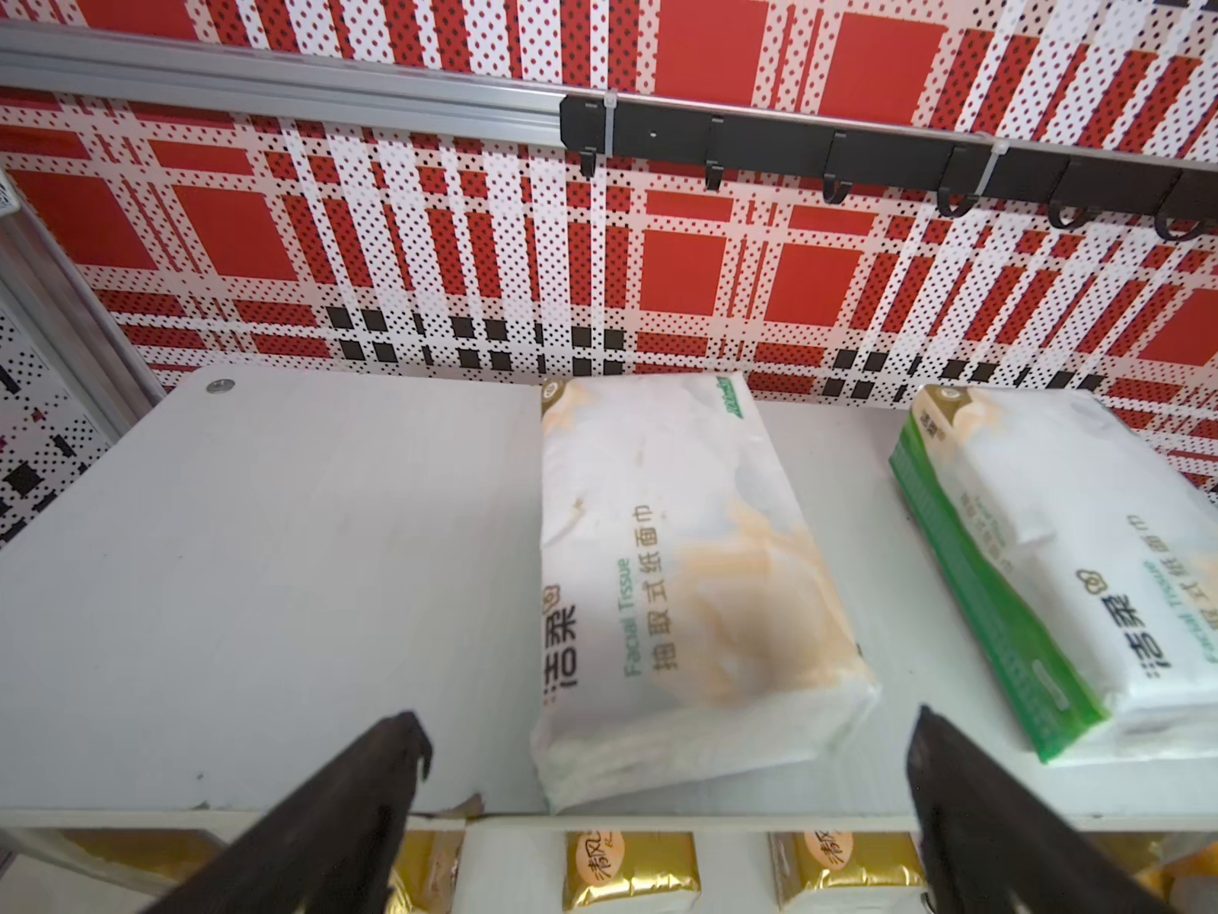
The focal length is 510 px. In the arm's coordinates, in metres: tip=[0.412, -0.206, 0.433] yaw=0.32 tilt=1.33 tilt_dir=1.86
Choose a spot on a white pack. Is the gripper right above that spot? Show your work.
White pack: at (707, 674)
Where the gripper would land: (628, 859)
Offset right in the picture ≈ 0.015 m
Offset up in the picture ≈ 0.022 m
Picture right, in the arm's axes = (cos(yaw), sin(yaw)) = (cos(0.32), sin(0.32)) = (0.949, 0.315)
Picture up, in the arm's axes = (-sin(yaw), cos(yaw)) = (-0.315, 0.949)
Move = offset right · picture right + offset up · picture up = 0.015 · (0.949, 0.315) + 0.022 · (-0.315, 0.949) = (0.007, 0.026) m
New position = tip + move = (0.412, -0.206) + (0.007, 0.026) = (0.419, -0.180) m
Distance to move = √(0.007² + 0.026²) = 0.027 m
Lined up (within 0.02 m)? 0.027 ≥ 0.02, so no
